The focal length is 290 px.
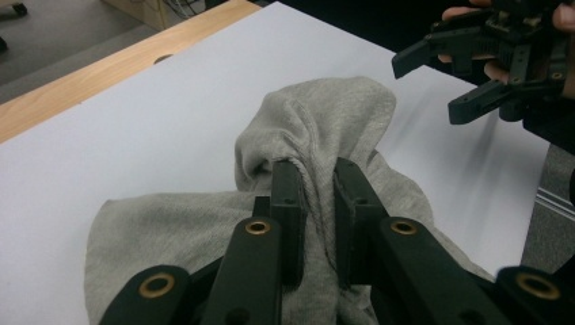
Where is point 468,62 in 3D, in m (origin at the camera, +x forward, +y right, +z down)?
(0.295, 0.185, -0.101)

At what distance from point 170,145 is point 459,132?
36.4 cm

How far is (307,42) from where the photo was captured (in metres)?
0.493

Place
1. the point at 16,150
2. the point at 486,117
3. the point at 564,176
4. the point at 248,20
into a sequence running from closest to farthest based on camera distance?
the point at 16,150, the point at 486,117, the point at 248,20, the point at 564,176

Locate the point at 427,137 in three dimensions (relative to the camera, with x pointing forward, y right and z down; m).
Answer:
(0.373, 0.181, -0.032)

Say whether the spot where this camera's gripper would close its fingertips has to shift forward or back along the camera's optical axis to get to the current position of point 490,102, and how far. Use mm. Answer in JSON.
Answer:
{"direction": "forward", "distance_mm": 108}

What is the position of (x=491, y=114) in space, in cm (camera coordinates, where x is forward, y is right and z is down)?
(41.1, 29.0, -6.8)

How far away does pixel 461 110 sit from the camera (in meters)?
0.223

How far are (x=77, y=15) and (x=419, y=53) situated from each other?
2.086 metres

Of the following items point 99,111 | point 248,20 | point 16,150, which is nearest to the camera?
point 16,150

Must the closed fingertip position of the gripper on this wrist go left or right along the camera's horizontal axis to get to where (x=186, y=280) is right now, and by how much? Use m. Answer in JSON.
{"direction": "left", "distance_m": 0.031}

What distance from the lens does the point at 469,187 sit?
1.076ft

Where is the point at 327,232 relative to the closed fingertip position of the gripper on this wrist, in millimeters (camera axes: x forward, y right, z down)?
(-18, 3, 16)

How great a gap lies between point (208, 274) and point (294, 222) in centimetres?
2.6

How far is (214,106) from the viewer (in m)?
0.382

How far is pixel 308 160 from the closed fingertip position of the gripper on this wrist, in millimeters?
8

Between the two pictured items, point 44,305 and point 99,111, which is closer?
point 44,305

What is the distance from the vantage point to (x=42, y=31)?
1572 mm

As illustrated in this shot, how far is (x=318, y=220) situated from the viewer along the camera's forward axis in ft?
0.319

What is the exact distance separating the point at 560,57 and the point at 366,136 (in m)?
0.185

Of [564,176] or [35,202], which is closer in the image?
[35,202]

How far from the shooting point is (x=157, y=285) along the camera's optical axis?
58mm

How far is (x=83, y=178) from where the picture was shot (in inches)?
11.82

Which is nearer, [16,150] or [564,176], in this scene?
[16,150]

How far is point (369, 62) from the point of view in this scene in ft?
1.539

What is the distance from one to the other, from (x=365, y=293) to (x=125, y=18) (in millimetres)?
2090

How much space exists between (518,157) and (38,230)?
0.526 m
